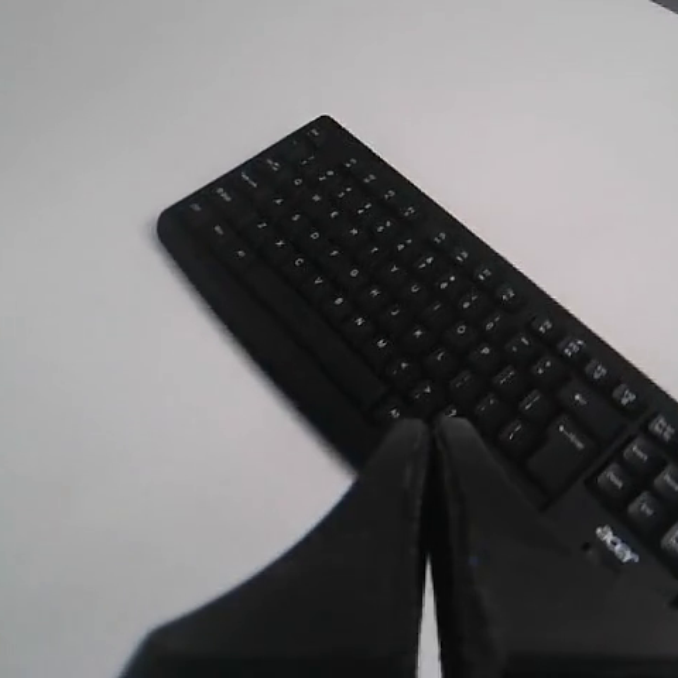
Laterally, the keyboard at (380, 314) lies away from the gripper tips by 2.1 centimeters left.
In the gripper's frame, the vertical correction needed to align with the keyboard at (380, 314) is 6.5 centimeters down.
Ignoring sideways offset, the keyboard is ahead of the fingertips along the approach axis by 26.6 centimeters.
